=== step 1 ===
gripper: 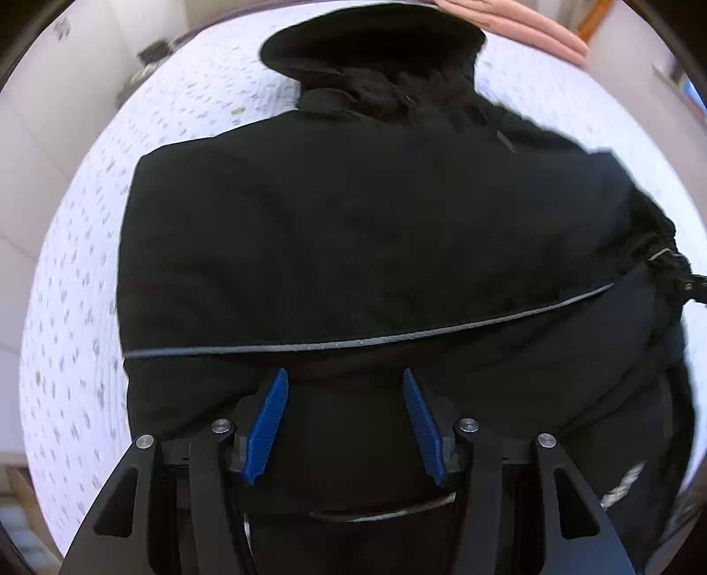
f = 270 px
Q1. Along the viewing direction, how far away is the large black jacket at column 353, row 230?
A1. 15.1 centimetres

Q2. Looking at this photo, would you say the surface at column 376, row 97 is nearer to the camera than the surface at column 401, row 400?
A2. No

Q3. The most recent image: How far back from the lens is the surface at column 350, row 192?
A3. 15.6 centimetres

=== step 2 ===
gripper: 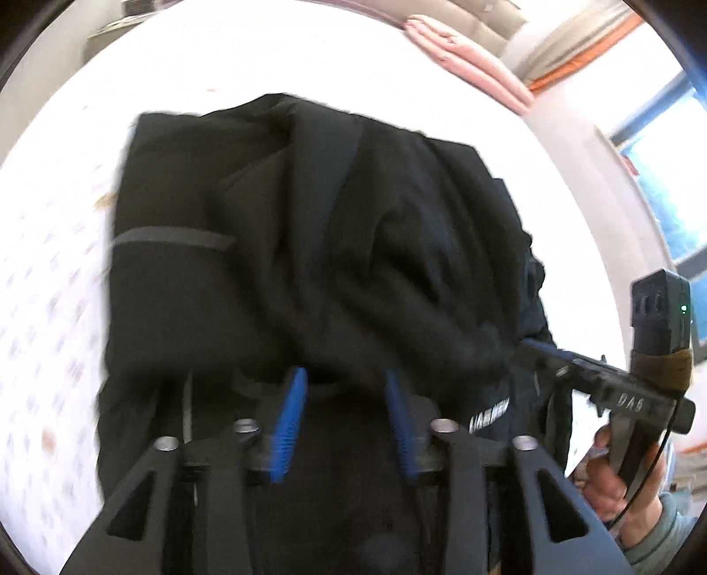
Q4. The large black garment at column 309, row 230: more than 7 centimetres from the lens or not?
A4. Yes

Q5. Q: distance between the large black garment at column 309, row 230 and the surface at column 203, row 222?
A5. 7.7 centimetres

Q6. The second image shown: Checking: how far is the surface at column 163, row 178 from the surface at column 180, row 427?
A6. 18.4 centimetres

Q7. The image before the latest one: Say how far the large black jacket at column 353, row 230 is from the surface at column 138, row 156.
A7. 38.0 centimetres

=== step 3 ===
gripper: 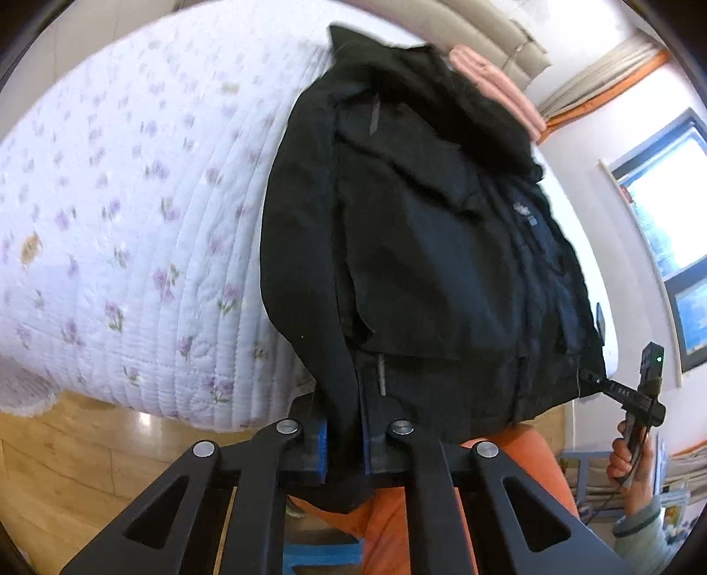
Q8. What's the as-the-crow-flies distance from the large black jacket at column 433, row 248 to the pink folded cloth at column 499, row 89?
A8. 154.9 centimetres

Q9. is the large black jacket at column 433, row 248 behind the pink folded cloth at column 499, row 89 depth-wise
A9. No

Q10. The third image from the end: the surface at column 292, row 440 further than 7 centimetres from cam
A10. Yes

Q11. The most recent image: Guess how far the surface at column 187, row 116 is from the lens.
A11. 15.6 centimetres

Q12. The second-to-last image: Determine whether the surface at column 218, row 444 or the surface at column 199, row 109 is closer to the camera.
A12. The surface at column 218, row 444

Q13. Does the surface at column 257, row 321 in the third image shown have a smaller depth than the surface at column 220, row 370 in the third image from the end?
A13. No

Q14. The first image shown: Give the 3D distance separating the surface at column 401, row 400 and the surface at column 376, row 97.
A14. 27.3 centimetres

